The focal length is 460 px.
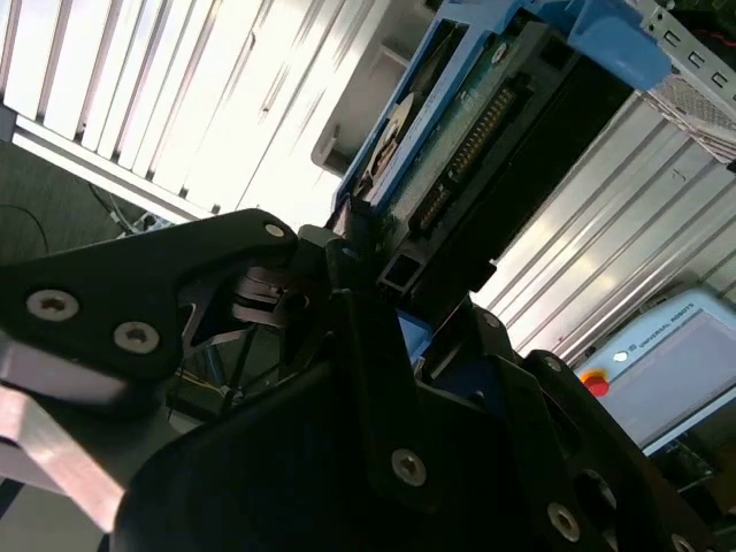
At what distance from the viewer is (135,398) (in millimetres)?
67

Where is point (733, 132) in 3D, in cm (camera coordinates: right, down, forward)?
(27.7, -10.6, 34.0)

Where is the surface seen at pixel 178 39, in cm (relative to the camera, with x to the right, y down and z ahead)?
(-18.1, -22.5, 43.6)

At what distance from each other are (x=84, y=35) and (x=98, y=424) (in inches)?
19.76

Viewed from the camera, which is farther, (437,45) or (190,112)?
(190,112)

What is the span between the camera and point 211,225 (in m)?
0.104

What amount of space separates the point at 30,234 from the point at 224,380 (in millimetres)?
816

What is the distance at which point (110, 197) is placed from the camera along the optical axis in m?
1.418

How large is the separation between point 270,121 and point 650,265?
1.589ft

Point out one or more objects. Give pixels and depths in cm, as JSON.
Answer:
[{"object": "disk", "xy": [459, 138], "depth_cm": 11.1}]

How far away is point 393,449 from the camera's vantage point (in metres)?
0.070

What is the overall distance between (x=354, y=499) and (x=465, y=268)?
0.226 ft

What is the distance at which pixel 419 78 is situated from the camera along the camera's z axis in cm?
18.6

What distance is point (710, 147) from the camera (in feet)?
1.492

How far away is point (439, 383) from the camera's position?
12.4 cm

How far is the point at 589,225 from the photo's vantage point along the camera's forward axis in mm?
534

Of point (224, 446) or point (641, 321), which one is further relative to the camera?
point (641, 321)
